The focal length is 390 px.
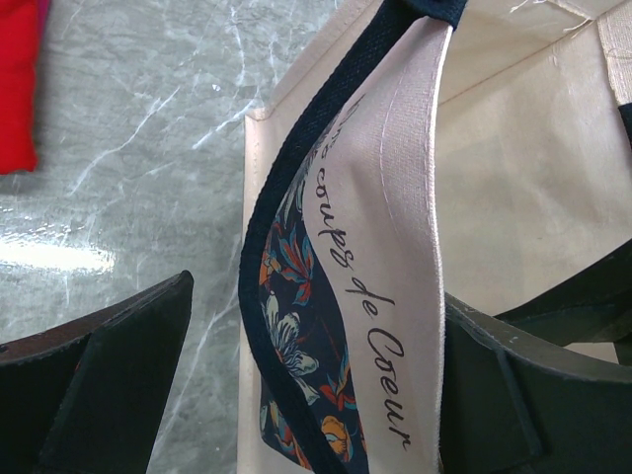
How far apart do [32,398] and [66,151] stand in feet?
0.915

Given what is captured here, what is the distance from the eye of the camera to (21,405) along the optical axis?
0.064 m

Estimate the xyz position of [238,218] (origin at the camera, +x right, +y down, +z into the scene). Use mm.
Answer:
(-68, -19, 348)

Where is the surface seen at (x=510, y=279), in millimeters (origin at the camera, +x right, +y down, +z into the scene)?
(148, 31, 291)

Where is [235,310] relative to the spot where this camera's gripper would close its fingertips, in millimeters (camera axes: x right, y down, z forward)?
(-62, 43, 183)

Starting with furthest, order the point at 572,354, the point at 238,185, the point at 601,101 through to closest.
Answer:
1. the point at 238,185
2. the point at 601,101
3. the point at 572,354

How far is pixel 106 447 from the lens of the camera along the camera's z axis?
0.090 m

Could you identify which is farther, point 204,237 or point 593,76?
point 204,237

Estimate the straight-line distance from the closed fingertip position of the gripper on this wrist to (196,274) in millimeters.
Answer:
196

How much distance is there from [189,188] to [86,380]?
0.266 metres

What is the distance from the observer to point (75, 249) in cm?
28.2

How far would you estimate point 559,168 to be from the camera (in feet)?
0.849

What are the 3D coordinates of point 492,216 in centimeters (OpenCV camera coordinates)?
(14.0, -1.8, 30.4)

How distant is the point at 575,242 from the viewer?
10.06 inches

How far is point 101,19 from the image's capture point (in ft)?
1.041

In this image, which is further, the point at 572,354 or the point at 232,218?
the point at 232,218

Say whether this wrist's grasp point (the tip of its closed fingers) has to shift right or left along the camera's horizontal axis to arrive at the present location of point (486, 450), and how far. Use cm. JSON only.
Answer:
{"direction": "right", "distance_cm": 4.4}

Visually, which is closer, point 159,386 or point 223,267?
point 159,386

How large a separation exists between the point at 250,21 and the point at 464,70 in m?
0.227

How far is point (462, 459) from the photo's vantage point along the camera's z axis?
0.320 feet

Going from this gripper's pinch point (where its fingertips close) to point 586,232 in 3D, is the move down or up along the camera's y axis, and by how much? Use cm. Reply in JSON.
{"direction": "up", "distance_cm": 2.2}

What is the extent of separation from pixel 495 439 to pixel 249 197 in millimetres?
303

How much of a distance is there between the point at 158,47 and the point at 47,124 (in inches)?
4.56

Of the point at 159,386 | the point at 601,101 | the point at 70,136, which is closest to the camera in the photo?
the point at 159,386

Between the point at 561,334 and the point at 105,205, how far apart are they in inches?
12.10

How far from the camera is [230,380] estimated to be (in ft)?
1.053

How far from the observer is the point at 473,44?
25.0 cm
